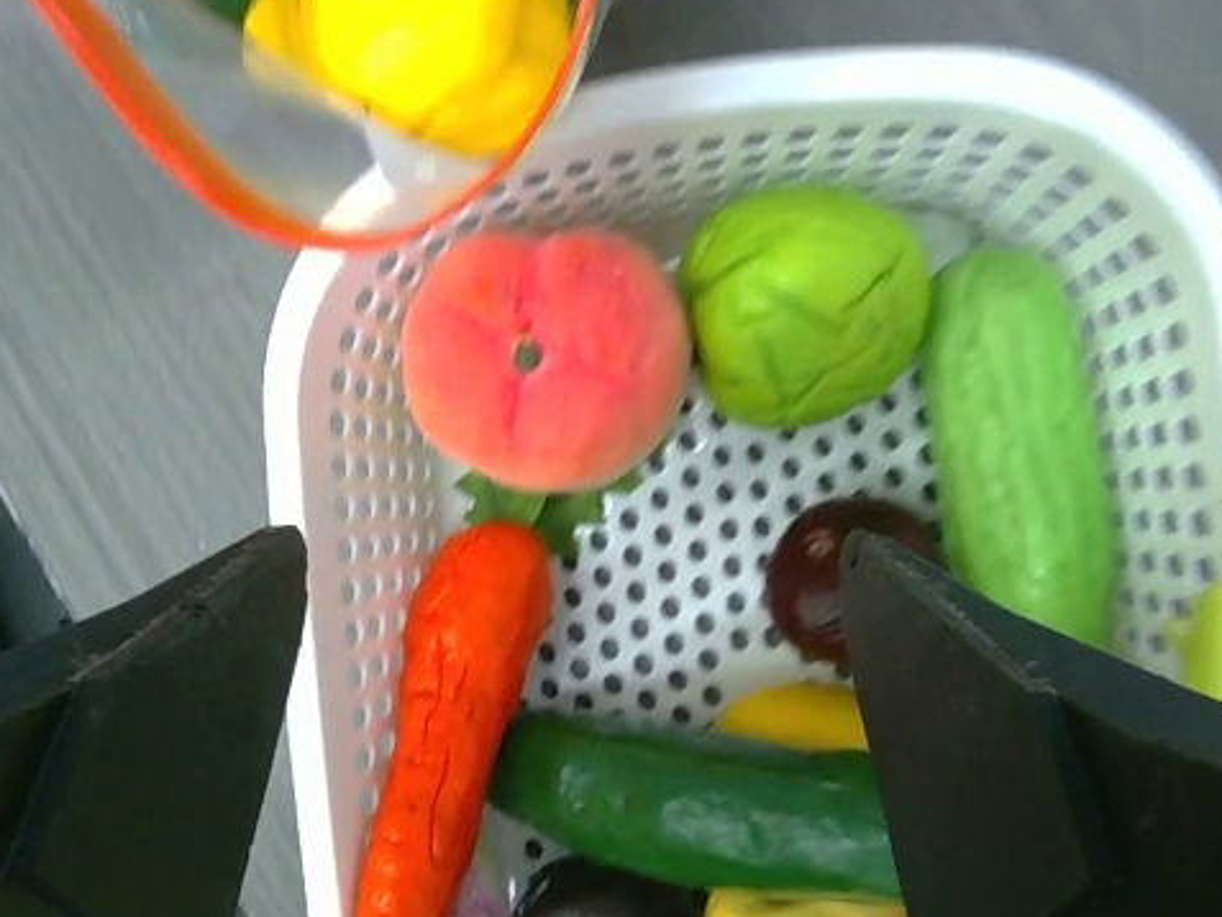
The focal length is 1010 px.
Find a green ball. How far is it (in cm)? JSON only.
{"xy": [803, 293], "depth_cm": 25.3}
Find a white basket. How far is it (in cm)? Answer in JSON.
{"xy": [316, 464], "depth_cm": 26.0}
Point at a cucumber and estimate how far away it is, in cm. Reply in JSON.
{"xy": [713, 805], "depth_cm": 25.1}
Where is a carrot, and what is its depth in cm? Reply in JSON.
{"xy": [444, 772], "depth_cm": 26.8}
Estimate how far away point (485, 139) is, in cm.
20.4
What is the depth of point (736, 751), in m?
0.261
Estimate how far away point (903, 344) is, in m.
0.266
